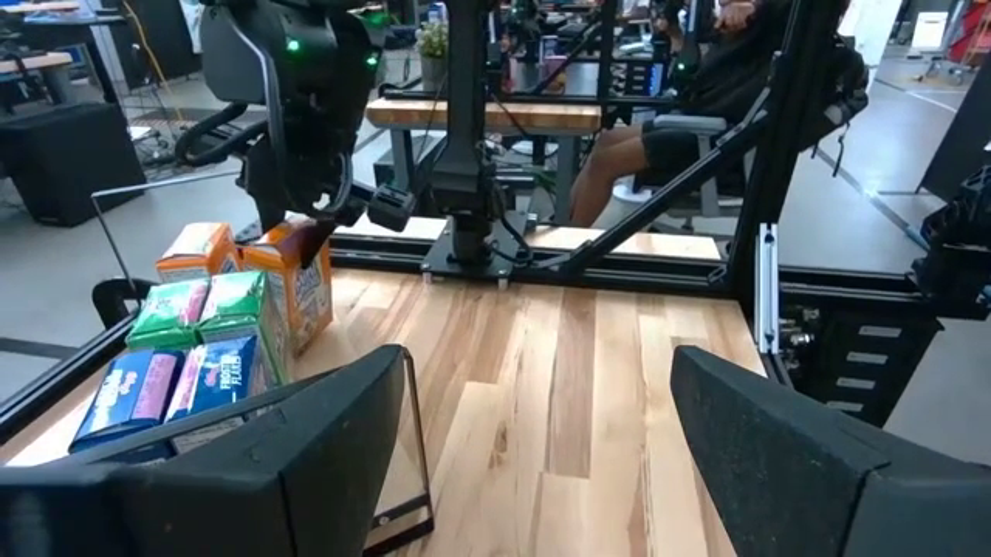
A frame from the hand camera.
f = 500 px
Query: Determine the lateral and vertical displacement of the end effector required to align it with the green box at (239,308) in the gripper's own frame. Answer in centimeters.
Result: left: 19.8 centimeters, down: 8.5 centimeters
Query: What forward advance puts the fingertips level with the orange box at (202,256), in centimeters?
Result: 30.8 centimeters
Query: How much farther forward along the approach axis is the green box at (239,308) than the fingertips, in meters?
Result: 0.233 meters
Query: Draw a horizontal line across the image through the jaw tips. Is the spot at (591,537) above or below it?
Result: below
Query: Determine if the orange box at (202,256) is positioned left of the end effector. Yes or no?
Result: yes
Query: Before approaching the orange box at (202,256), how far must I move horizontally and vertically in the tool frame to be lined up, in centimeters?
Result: left: 26.4 centimeters, down: 6.8 centimeters
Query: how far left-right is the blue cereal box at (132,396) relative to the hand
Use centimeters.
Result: left: 21.5 centimeters
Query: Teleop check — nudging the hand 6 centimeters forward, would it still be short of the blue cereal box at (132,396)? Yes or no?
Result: yes
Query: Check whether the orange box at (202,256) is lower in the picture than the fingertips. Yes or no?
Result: no
